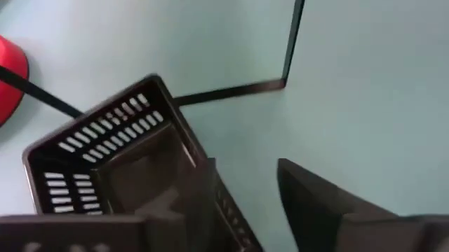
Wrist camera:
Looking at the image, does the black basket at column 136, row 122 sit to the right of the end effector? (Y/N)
N
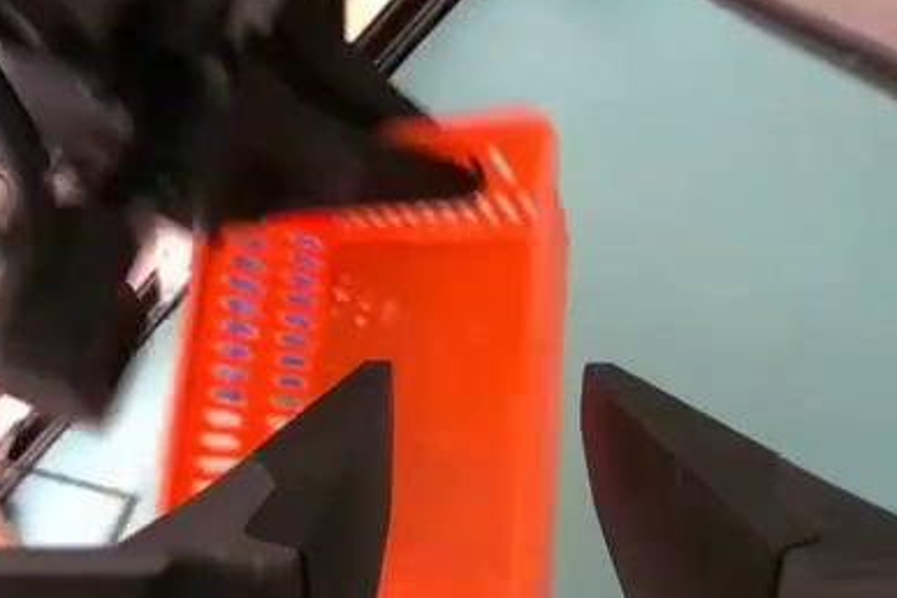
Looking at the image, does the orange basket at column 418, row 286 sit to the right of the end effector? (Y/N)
N
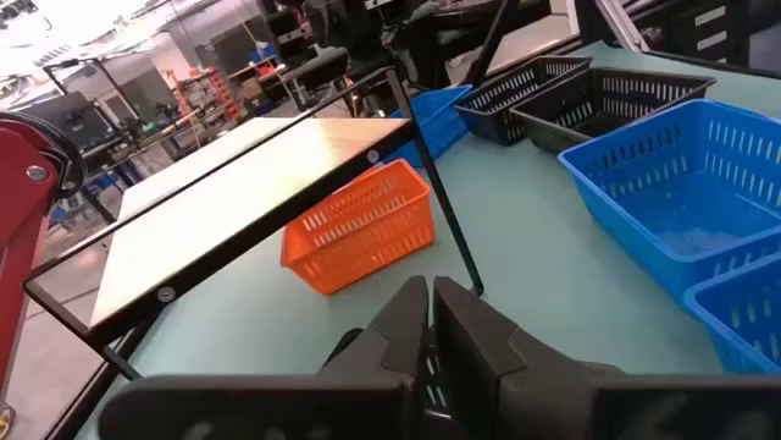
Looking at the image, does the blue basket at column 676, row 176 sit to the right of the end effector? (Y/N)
Y
